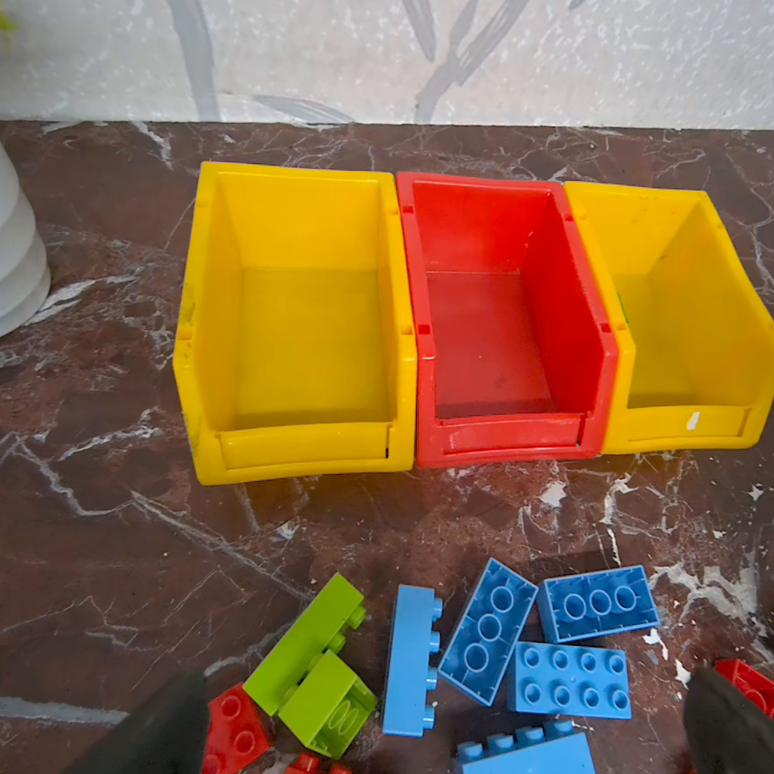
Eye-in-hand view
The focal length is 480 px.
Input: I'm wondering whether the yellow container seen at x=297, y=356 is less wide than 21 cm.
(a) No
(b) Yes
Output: (b) Yes
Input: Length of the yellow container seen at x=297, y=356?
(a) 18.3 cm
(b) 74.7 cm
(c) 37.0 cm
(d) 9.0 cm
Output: (a) 18.3 cm
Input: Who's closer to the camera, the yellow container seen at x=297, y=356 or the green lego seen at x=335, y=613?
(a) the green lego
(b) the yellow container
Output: (a) the green lego
